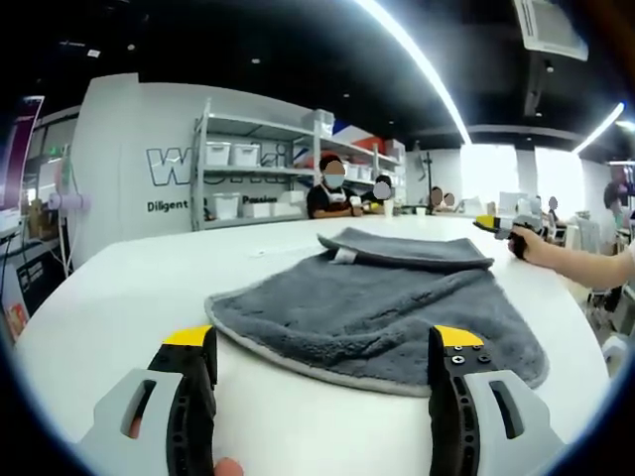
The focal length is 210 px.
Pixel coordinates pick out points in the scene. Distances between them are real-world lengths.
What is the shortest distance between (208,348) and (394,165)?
5442 mm

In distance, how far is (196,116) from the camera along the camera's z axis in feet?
6.730

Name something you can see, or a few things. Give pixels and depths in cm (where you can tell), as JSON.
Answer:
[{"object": "grey towel", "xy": [382, 312], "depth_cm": 18.7}, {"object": "white counter", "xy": [129, 297]}]

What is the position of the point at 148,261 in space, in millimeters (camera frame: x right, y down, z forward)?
(-406, 56, 369)

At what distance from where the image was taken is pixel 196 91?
1.947 metres

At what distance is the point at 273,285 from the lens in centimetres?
25.4

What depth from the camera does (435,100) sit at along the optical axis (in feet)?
9.899

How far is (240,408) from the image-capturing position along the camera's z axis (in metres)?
0.087

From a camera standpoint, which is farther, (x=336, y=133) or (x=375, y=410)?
(x=336, y=133)

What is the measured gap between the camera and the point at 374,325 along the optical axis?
0.172 metres

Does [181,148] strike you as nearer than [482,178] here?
Yes

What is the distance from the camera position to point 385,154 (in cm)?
523.7

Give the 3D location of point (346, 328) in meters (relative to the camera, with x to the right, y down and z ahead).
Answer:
(0.022, 0.079, 0.170)

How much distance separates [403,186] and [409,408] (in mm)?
5518

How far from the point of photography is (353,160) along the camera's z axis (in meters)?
4.312

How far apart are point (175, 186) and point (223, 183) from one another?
0.671 meters

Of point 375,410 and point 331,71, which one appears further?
point 331,71

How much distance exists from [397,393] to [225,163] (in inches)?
89.69
